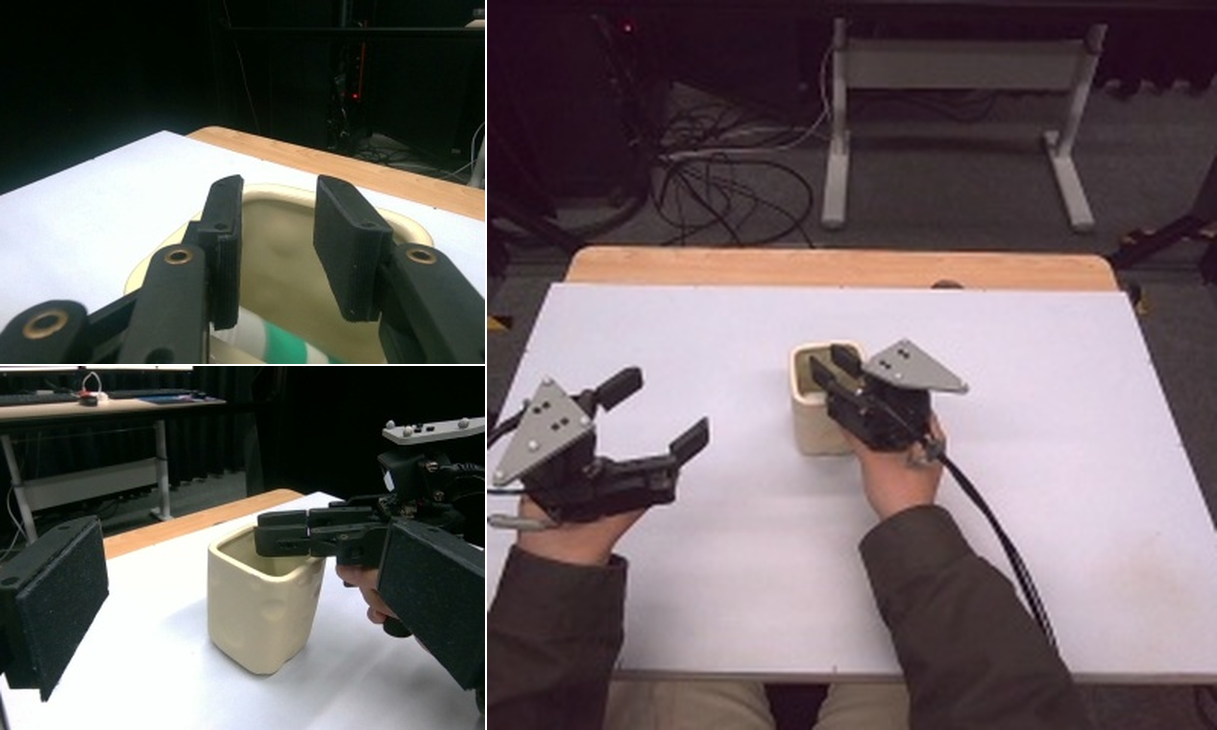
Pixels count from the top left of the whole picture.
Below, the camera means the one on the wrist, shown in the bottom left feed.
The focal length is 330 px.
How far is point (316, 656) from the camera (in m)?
0.315
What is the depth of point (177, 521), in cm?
61.2
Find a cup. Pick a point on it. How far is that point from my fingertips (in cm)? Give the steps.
Where the fingertips would meet: at (249, 554), depth: about 11.2 cm
Cup: at (262, 609), depth: about 25.0 cm
Ahead = object depth - fingertip depth = 25.0 - 11.2 = 13.8 cm
Right of the fingertips: about 2.3 cm
Down from the fingertips: about 4.4 cm
Total distance = sqrt(ahead^2 + right^2 + down^2) = sqrt(13.8^2 + 2.3^2 + 4.4^2) = 14.7 cm
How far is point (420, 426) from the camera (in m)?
0.214
